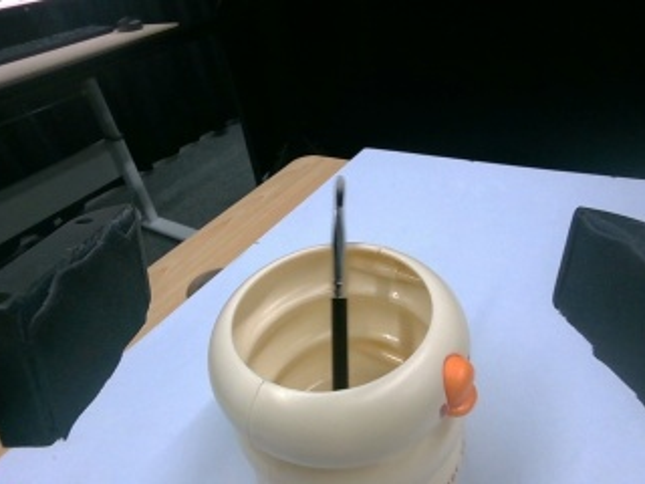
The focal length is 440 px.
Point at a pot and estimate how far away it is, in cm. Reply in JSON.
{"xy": [337, 402], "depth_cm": 14.1}
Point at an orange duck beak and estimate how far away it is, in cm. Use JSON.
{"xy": [458, 386], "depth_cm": 14.8}
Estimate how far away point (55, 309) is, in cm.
6.6
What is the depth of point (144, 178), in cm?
222.2
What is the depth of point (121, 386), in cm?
29.0
